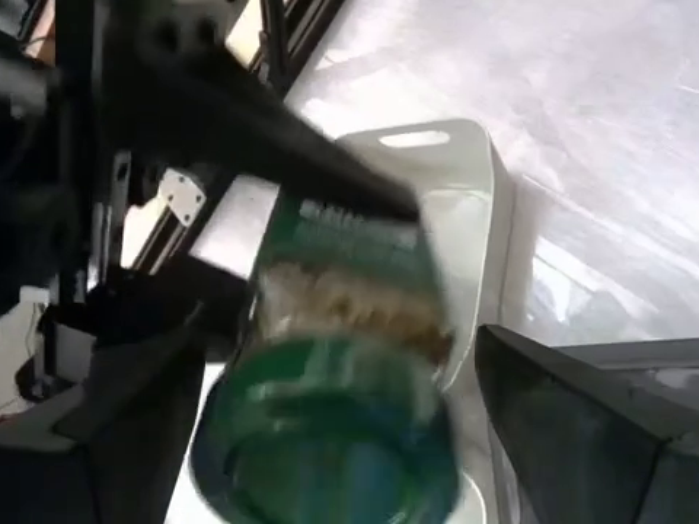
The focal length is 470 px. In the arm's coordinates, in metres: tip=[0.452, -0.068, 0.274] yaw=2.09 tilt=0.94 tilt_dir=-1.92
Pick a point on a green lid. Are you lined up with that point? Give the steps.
Green lid: pixel (324, 438)
Going straight down, the gripper lands at: (346, 348)
Offset right in the image ~ 0.020 m (measured parallel to the ground, though from here the point appears left of the landing spot)
Offset up in the image ~ -0.019 m
Image right, in the arm's axes = (cos(yaw), sin(yaw)) = (cos(2.09), sin(2.09)) = (-0.496, 0.868)
Image up, in the arm's axes = (-sin(yaw), cos(yaw)) = (-0.868, -0.496)
Move = offset right * image right + offset up * image up = 0.020 * (-0.496, 0.868) + (-0.019) * (-0.868, -0.496) = (0.007, 0.027) m
Target = tip + move = (0.452, -0.068) + (0.007, 0.027) = (0.459, -0.041) m
Distance to move = sqrt(0.007**2 + 0.027**2) = 0.028 m
Lined up (within 0.02 m)? 0.028 >= 0.02, so no
